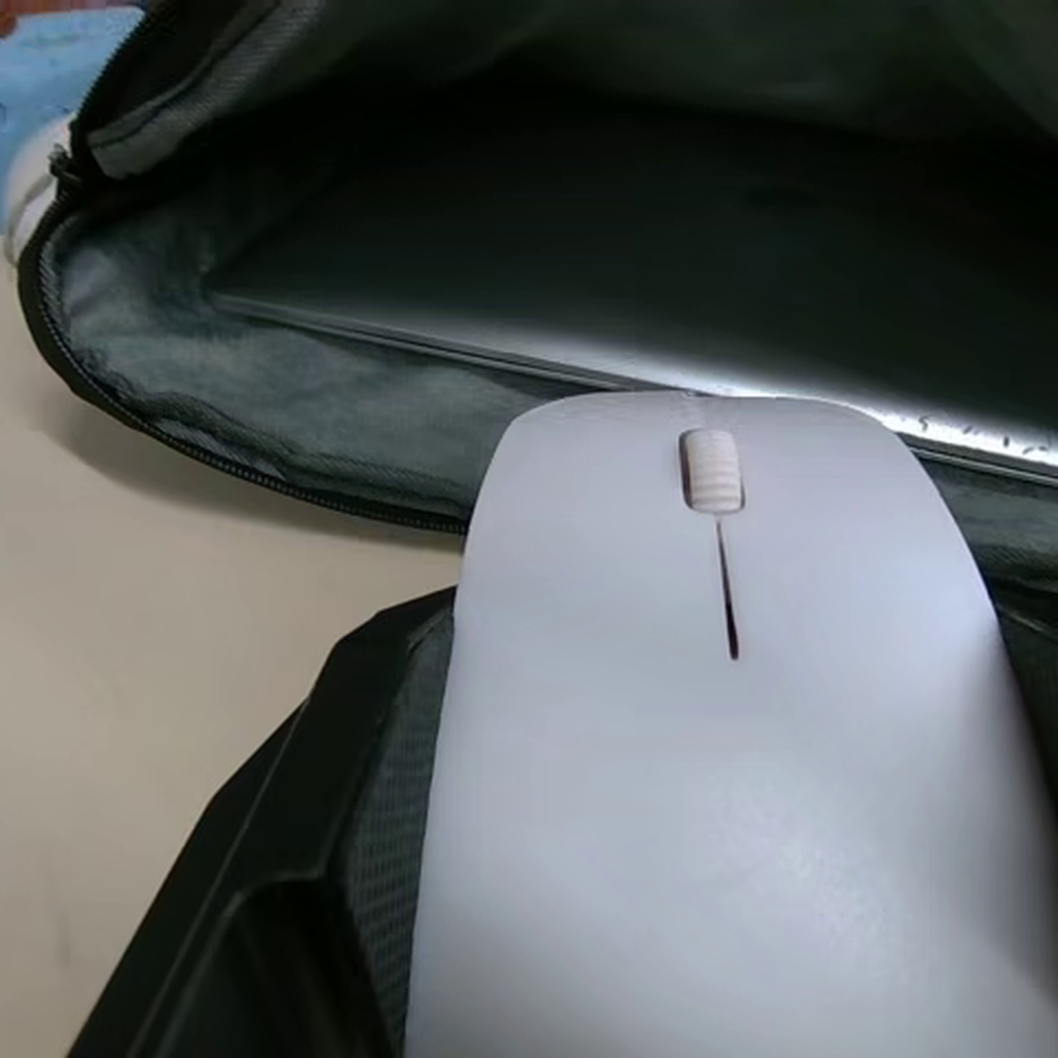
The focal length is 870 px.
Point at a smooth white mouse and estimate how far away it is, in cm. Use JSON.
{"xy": [779, 849], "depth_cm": 6.9}
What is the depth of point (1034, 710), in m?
0.077
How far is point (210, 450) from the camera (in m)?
0.188
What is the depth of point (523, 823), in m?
0.069
